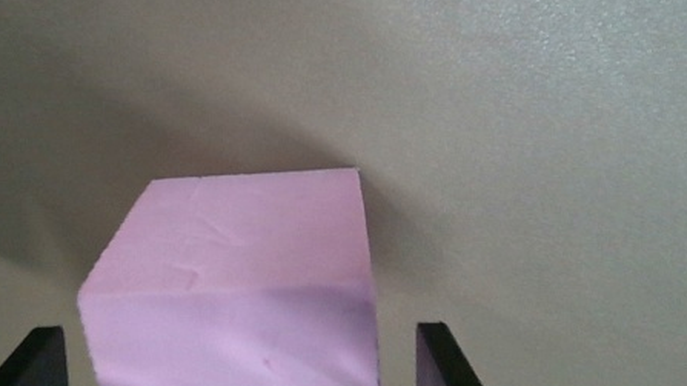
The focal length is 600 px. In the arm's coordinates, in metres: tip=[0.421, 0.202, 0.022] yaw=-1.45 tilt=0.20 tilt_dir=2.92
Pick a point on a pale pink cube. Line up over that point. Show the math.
Pale pink cube: pixel (235, 337)
Where the gripper would land: (242, 332)
Error right in the picture ≈ 0.003 m
Error up in the picture ≈ 0.022 m
Picture right, in the arm's axes = (cos(yaw), sin(yaw)) = (cos(-1.45), sin(-1.45)) = (0.121, -0.993)
Picture up, in the arm's axes = (-sin(yaw), cos(yaw)) = (0.993, 0.121)
Move = error right × picture right + error up × picture up = 0.003 × (0.121, -0.993) + 0.022 × (0.993, 0.121) = (0.022, 0.000) m
Target = tip + move = (0.421, 0.202) + (0.022, 0.000) = (0.443, 0.202) m
Length of the move = √(0.022² + 0.000²) = 0.022 m
Lined up already (within 0.02 m)? 0.022 ≥ 0.02, so no
